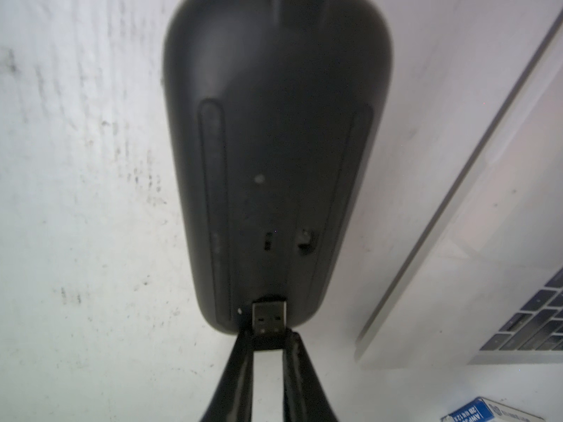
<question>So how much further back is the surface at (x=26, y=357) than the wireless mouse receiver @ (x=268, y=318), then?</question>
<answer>approx. 2.1 centimeters</answer>
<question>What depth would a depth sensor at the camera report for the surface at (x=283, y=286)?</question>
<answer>approx. 8.2 centimeters</answer>
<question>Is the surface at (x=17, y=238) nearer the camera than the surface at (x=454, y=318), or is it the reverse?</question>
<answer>the surface at (x=17, y=238)</answer>
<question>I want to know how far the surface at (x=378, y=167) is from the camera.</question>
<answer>approx. 9.5 centimeters</answer>
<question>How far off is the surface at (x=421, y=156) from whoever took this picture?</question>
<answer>approx. 9.6 centimeters</answer>
